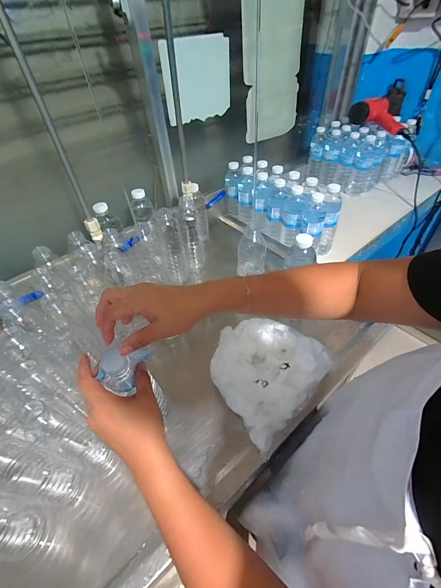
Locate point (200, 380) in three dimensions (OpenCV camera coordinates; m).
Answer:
(-0.039, 0.172, 0.541)

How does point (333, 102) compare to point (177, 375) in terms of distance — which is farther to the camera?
point (333, 102)

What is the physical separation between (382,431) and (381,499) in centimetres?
4.7

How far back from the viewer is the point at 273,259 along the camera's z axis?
2.533ft

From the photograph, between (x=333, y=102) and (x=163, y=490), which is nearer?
(x=163, y=490)

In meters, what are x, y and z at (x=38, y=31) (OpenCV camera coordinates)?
(-0.431, -0.620, 0.645)

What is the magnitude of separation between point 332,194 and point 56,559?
888 mm

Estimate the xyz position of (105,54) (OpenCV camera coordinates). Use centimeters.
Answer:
(-31.0, -64.5, 73.5)

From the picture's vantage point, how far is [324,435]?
0.34 meters

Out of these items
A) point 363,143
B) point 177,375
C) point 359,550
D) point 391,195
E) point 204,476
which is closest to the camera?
point 359,550

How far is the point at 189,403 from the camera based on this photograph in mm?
507

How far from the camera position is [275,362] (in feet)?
1.58

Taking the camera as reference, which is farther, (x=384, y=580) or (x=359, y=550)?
(x=359, y=550)

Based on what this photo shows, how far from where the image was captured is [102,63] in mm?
734

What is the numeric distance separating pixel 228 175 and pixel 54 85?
0.50m

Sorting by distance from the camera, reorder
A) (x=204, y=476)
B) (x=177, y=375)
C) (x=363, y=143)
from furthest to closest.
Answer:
(x=363, y=143)
(x=177, y=375)
(x=204, y=476)

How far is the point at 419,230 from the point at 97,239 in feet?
4.45

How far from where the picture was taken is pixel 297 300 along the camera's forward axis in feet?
1.19

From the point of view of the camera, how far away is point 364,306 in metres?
0.35

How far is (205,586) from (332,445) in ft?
0.57

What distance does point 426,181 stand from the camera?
3.598 ft

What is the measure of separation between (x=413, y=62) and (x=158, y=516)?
1.50 meters

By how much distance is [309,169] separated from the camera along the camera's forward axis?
1.08 metres
